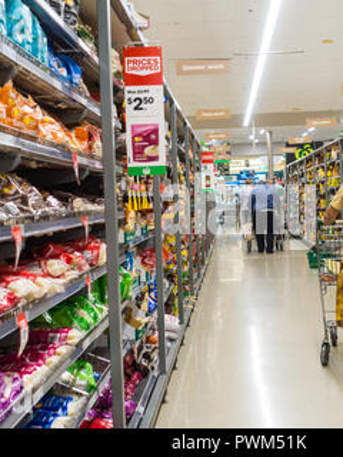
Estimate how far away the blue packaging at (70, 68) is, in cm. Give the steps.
Opposite edges: (55, 58), (82, 79)
Actual size ≈ 15.8 cm
Size in pixels = sqrt((82 - 55)^2 + (79 - 58)^2) = 34 px
Focal length ≈ 470 px
Depth = focal length * actual size / size in pixels = 470 * 15.8 / 34 = 218.4 cm
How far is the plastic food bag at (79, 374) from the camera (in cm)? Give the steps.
Opposite edges: (60, 376), (97, 376)
Actual size ≈ 16.2 cm
Size in pixels = 97 - 60 = 37 px
Depth = focal length * actual size / size in pixels = 470 * 16.2 / 37 = 205.8 cm
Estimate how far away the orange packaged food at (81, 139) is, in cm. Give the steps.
Opposite edges: (81, 125), (84, 152)
Actual size ≈ 13.2 cm
Size in pixels = sqrt((84 - 81)^2 + (152 - 125)^2) = 27 px
Depth = focal length * actual size / size in pixels = 470 * 13.2 / 27 = 229.8 cm
